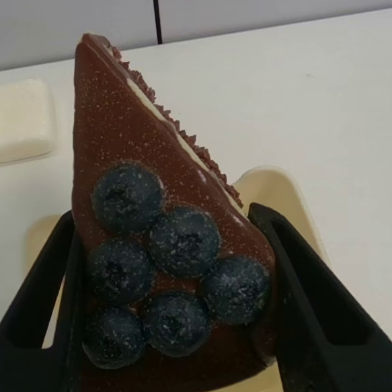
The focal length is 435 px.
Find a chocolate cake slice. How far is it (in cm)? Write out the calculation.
Location: (160, 252)
Opposite edges: (73, 219), (240, 210)
Span in the image = √((240 − 73)² + (219 − 210)²) = 167 px
Real span ≈ 4.4 cm
Depth = focal length × real span ÷ span in the image = 435 × 4.4 ÷ 167 = 11.5 cm
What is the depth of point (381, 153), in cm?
32.0
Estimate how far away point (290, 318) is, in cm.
9.9
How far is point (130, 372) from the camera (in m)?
0.116
